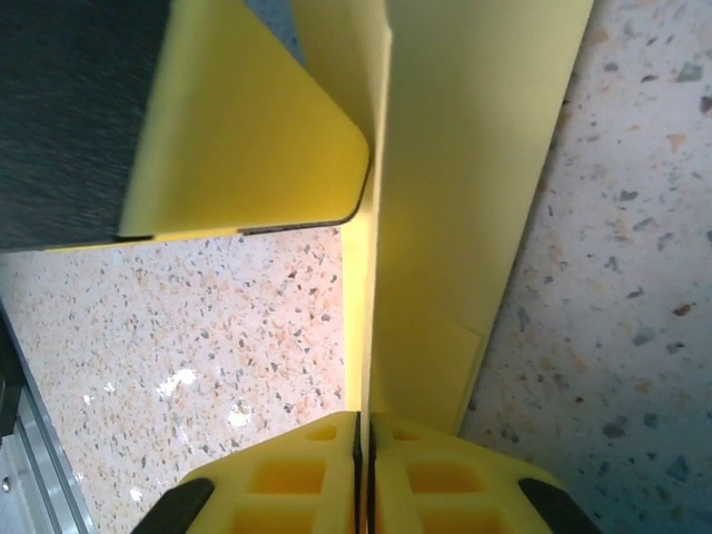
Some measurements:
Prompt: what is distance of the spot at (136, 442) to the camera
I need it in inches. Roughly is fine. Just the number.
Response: 7

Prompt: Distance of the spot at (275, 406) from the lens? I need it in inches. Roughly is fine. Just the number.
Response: 5

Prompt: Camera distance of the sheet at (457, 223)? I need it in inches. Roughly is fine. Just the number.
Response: 3

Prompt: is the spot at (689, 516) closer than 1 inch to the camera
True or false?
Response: false

